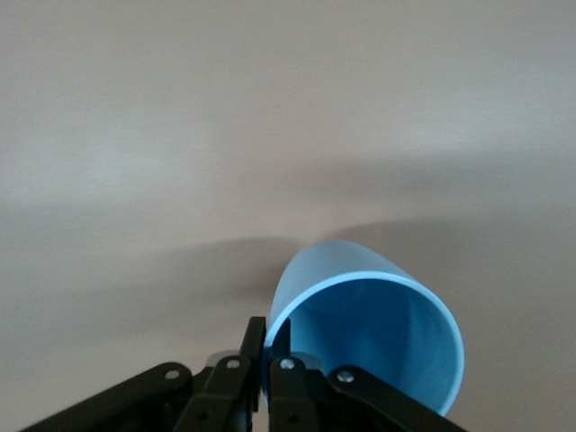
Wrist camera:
Input: Estimate the real-world distance between pixel 548,378 and pixel 150,269. Tell me briefly.
Output: It's about 13.9in.
Input: Where in the image can you see a small light-blue tumbler?
Output: 373,328
